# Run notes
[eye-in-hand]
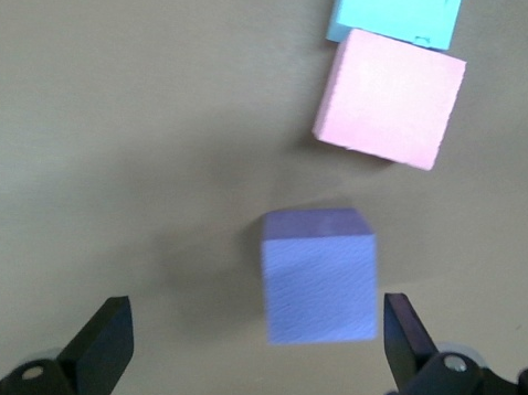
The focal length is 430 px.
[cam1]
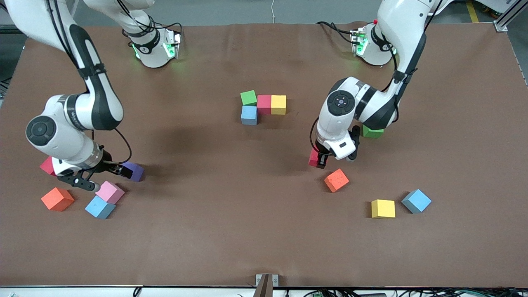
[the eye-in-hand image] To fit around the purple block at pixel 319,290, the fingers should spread 0.062 m.
